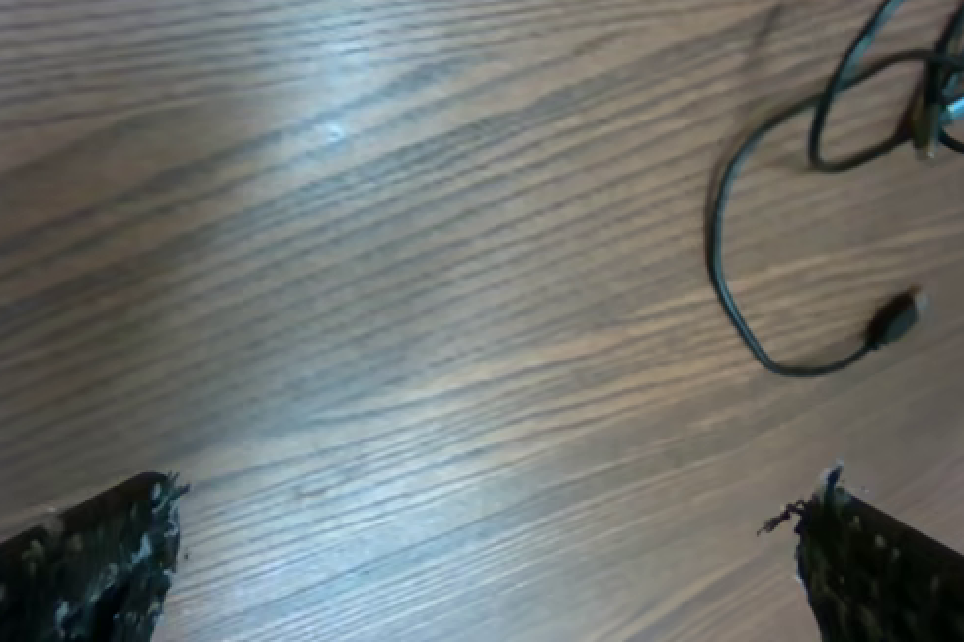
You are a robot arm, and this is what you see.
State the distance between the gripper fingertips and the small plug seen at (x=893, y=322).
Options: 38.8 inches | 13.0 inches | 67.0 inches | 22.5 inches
13.0 inches
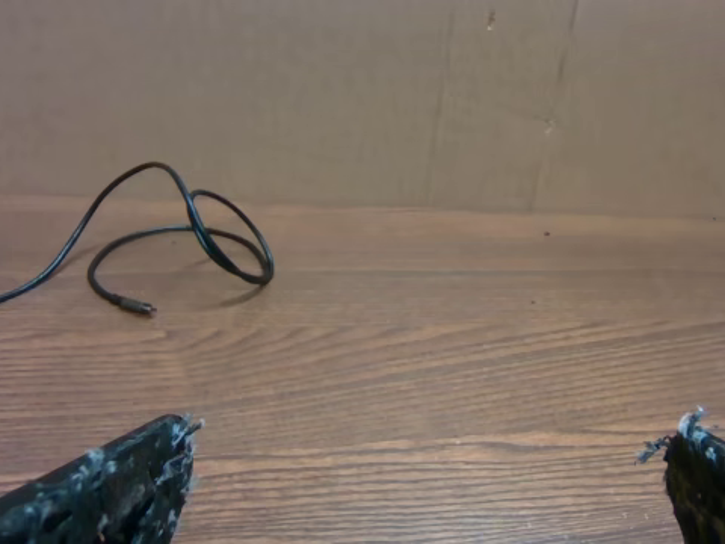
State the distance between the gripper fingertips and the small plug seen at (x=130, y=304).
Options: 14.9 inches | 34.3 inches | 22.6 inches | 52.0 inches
14.9 inches
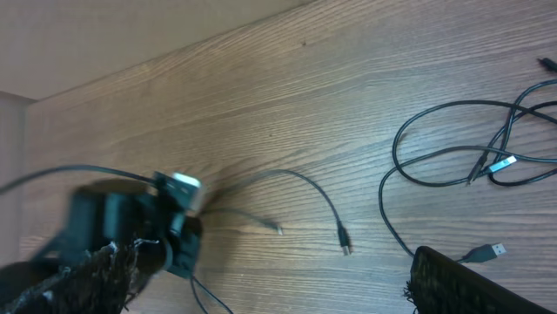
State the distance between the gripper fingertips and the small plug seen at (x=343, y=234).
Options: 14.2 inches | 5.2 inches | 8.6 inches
14.2 inches
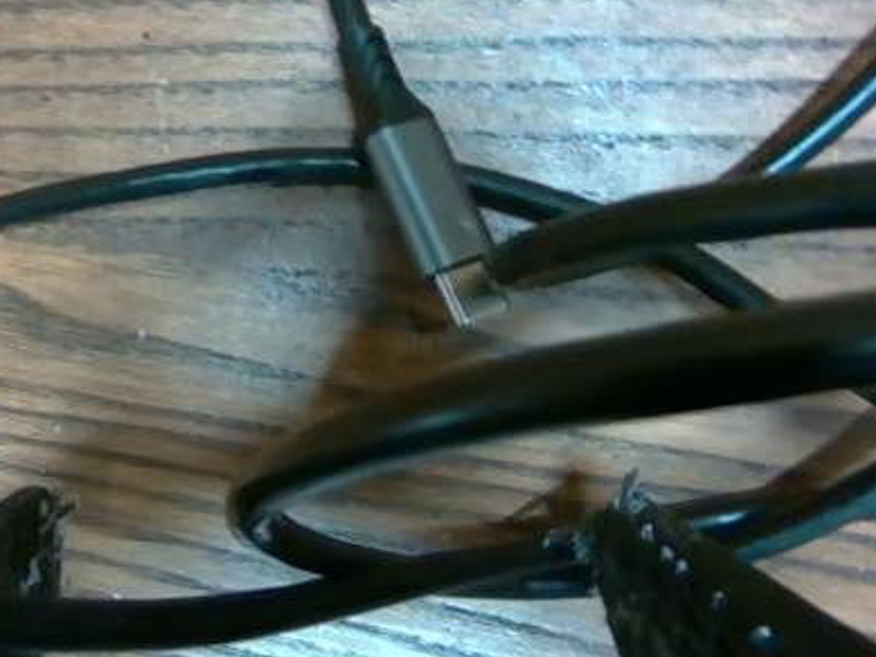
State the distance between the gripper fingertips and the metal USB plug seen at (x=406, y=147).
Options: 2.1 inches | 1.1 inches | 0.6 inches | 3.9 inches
2.1 inches
